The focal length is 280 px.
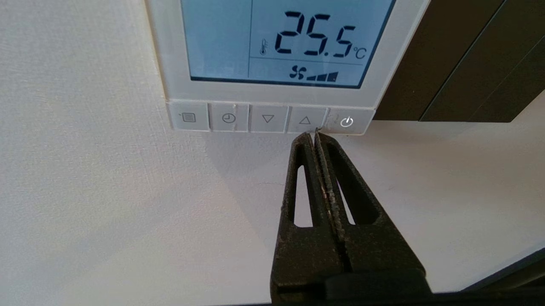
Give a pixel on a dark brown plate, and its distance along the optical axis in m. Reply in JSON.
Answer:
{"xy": [451, 60], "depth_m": 0.104}

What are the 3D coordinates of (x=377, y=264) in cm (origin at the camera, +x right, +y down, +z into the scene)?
(2.7, 2.9, 7.1)

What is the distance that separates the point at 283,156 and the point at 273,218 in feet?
0.229

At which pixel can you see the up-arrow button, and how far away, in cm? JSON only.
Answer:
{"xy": [304, 120], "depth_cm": 10.7}

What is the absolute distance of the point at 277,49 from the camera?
0.277 ft

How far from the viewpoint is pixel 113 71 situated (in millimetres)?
106

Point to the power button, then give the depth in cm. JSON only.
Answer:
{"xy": [347, 122], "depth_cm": 10.9}

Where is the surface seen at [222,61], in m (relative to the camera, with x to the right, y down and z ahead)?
(-0.016, -0.029, 0.086)

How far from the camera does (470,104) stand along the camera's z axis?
0.406ft

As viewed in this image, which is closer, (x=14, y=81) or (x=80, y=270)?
(x=14, y=81)

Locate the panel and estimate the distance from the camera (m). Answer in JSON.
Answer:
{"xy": [272, 91], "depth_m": 0.096}

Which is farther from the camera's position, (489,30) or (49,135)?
(49,135)

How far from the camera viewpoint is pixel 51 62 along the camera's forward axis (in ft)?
0.337

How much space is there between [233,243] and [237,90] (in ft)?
0.549

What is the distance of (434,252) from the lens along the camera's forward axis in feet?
0.978

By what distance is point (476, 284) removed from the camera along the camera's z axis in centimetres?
40.2

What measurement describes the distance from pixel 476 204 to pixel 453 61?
0.171m

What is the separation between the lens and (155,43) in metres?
0.082

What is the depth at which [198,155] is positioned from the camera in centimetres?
14.6

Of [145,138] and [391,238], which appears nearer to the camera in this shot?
[391,238]

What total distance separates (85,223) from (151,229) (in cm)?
4.2
